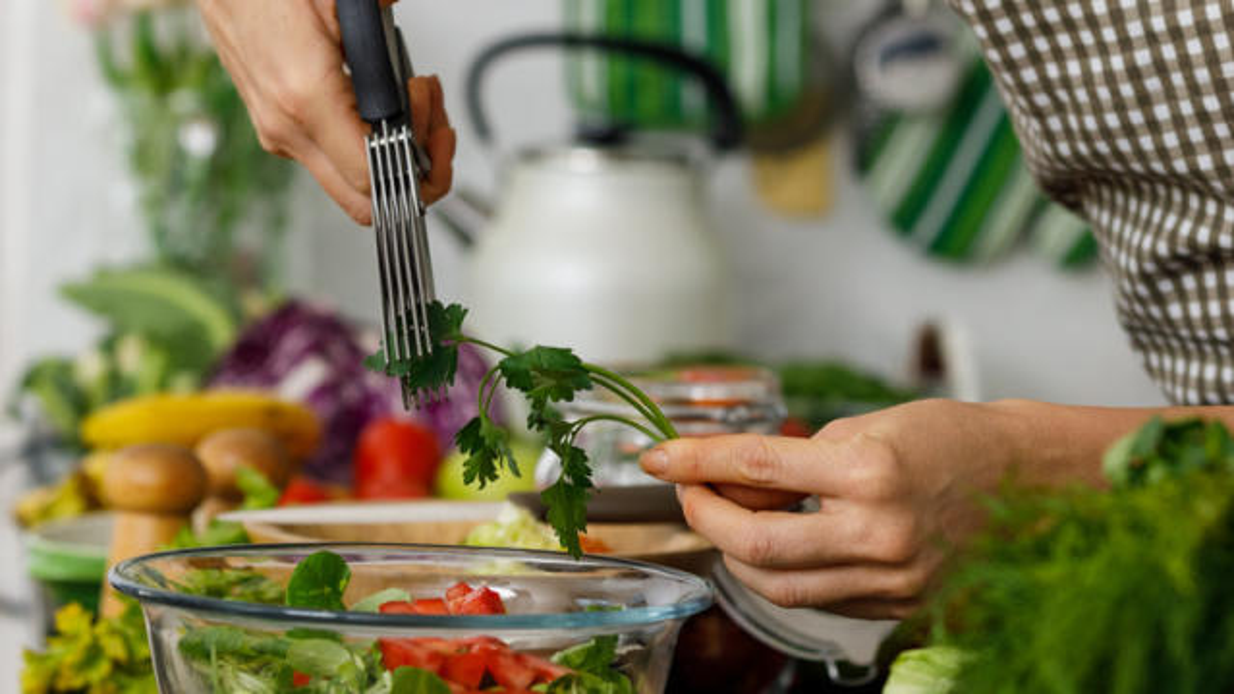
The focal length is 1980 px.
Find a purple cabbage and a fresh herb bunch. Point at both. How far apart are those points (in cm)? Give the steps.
Purple cabbage: pixel (336, 381), depth ≈ 132.3 cm
Fresh herb bunch: pixel (543, 418), depth ≈ 68.7 cm
Difference across the image ≈ 16.2 cm
Depth difference = 132.3 - 68.7 = 63.6 cm
Straight-line distance = √(difference across the image² + depth difference²) = √(16.2² + 63.6²) = 65.6 cm
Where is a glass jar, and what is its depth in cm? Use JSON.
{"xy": [682, 408], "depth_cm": 82.7}
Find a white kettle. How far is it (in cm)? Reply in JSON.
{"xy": [599, 234], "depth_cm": 133.2}
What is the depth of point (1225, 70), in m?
0.801
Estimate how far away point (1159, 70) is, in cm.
81.3
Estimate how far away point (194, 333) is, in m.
1.423
